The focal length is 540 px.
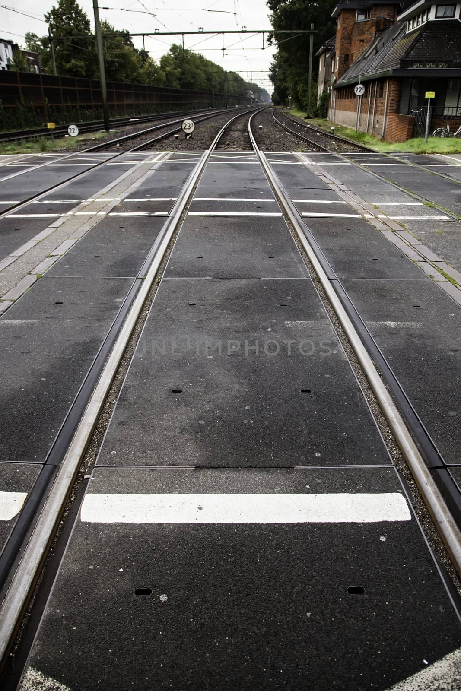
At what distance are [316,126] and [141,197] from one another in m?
29.4

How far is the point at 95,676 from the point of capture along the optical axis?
7.30ft

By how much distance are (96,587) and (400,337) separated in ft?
12.6

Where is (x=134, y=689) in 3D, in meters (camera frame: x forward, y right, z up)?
(2.17, -0.38, -1.38)

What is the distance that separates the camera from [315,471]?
3.46 meters

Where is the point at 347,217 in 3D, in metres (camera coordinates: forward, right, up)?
(10.45, 2.25, 2.45)

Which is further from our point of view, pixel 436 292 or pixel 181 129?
pixel 181 129

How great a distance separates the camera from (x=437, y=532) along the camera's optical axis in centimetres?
299

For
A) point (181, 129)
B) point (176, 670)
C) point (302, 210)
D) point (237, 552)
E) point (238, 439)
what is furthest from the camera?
point (181, 129)

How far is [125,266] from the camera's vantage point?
761 centimetres

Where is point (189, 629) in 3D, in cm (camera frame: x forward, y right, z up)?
(243, -19, -127)

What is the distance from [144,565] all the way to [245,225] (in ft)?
25.9

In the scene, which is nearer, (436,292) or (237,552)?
(237,552)

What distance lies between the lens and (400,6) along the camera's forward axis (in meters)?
41.5

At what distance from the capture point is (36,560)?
276cm

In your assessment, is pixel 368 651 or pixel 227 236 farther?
pixel 227 236

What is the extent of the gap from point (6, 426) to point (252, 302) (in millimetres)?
3215

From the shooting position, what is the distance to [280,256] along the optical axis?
8.07 m

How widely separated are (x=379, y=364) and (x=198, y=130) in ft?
106

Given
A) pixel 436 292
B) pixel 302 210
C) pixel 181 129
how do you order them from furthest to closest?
pixel 181 129 → pixel 302 210 → pixel 436 292

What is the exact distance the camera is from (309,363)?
4.89m

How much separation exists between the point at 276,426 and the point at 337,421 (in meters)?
0.46

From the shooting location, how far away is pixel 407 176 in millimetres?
15836
